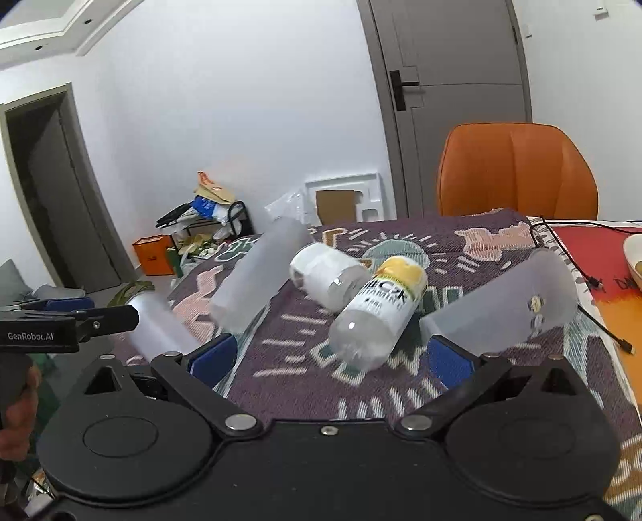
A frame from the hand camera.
Q: Point (374, 111): more than 63 cm from the lens or not?
A: Yes.
Q: Along the viewing direction, how far away is point (130, 102) in cm? No need to be exact. Digits only.
A: 171
Q: Determine whether point (257, 65) is positioned farther from the camera than the white mug at (325, 277).
A: Yes.
Q: closer one? point (194, 75) / the yellow-capped bottle at (377, 317)
A: yellow-capped bottle at (377, 317)
Q: Tell me the distance from the viewpoint to point (568, 271). Answer in cm. No need to be exact. Digits only.
A: 21
Q: What's farther from the viewpoint: point (207, 114) or point (436, 332)?
A: point (207, 114)
Q: need distance point (207, 114) to the yellow-capped bottle at (377, 317)
Answer in cm. No need to be exact. Digits only.
A: 196
